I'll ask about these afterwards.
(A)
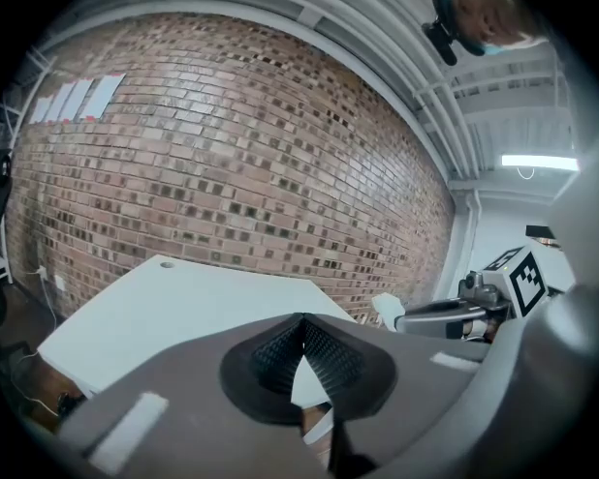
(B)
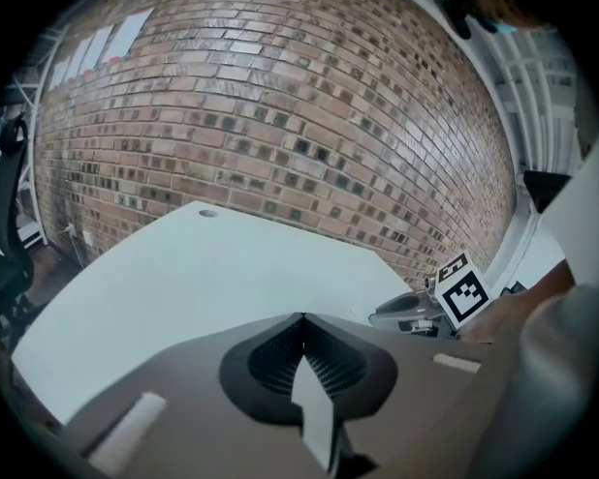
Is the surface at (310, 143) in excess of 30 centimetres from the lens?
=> Yes.
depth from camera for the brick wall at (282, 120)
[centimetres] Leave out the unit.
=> 40
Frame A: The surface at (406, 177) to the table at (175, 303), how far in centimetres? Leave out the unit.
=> 170
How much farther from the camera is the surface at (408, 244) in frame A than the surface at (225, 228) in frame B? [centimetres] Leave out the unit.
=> 91
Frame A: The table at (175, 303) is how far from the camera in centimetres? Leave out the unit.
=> 30
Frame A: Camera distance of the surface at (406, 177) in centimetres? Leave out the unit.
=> 111
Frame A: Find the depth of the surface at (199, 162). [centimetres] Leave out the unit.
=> 52
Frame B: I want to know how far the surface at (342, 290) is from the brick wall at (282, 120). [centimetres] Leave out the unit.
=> 53
